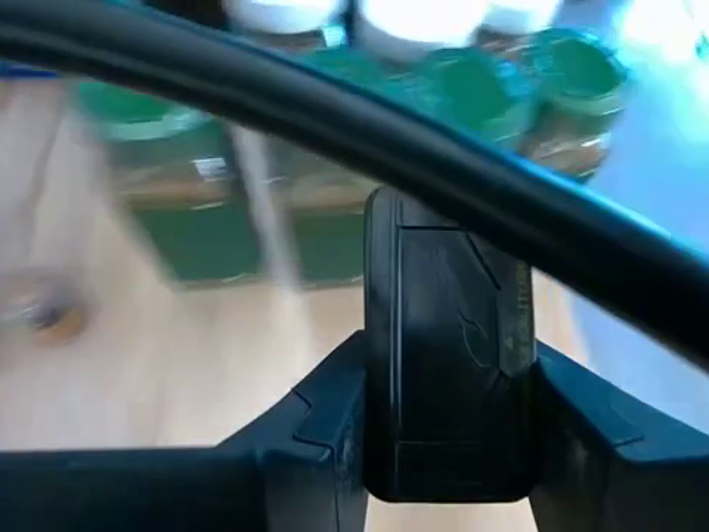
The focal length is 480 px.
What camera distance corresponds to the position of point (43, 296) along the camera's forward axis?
33.0 centimetres

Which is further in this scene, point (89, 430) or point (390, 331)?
point (89, 430)

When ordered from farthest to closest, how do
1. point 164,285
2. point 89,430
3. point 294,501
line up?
1. point 164,285
2. point 89,430
3. point 294,501

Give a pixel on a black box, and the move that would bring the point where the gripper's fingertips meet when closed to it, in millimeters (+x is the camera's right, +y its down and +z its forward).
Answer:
[448, 355], offset (-4, -4, -28)

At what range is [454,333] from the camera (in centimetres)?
8.1

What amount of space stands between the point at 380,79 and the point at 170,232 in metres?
0.096

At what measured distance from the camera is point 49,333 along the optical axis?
13.68 inches

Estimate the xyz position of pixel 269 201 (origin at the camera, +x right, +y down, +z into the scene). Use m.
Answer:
(-0.030, -0.023, 0.177)

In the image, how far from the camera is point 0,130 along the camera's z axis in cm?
46.0

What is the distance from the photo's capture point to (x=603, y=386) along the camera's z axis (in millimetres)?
72

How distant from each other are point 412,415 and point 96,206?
1.397ft

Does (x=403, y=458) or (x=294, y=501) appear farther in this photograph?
(x=403, y=458)

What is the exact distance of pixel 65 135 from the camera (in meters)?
0.462

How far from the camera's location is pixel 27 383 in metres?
0.358

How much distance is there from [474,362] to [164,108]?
0.120 metres

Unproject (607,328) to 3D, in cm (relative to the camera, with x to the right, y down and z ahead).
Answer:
(22.3, 5.5, 40.2)

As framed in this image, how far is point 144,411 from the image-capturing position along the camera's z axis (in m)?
0.353

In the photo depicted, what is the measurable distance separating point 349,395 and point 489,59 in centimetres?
14.0
